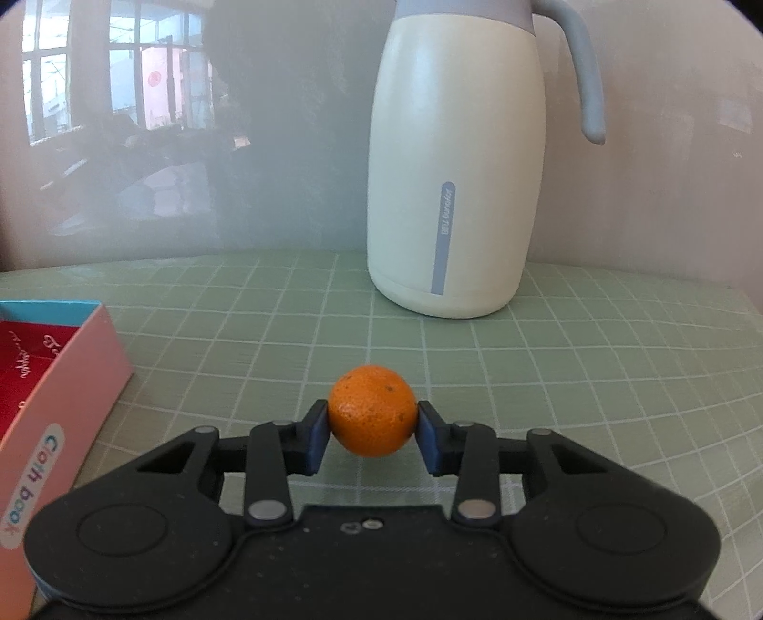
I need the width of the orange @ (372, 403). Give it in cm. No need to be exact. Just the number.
3
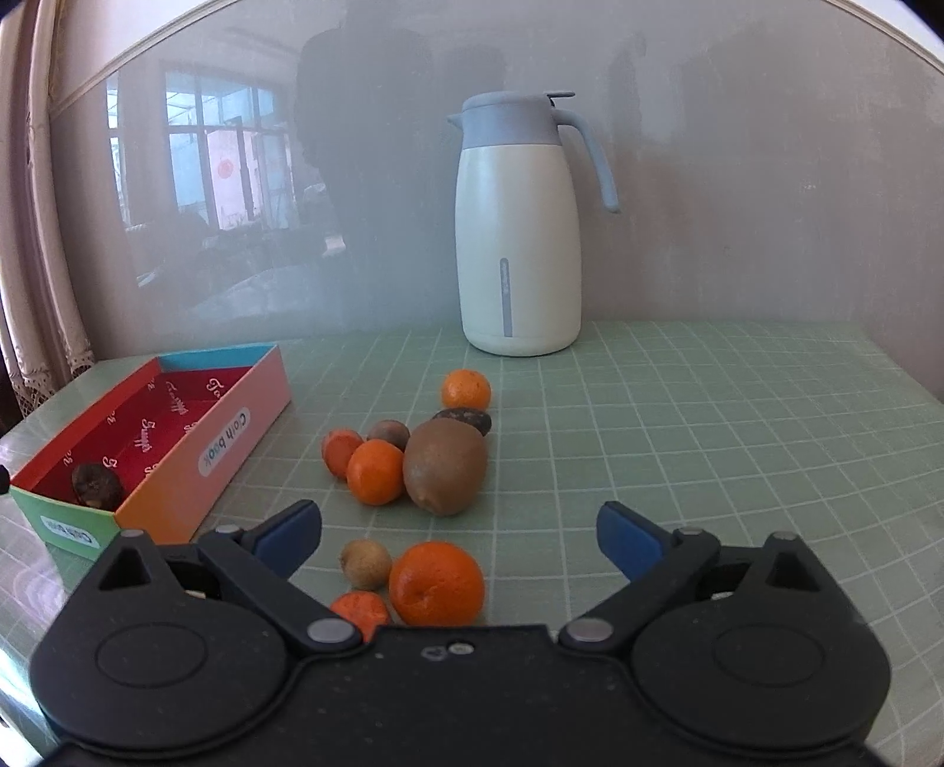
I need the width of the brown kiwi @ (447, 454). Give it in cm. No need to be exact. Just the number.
4
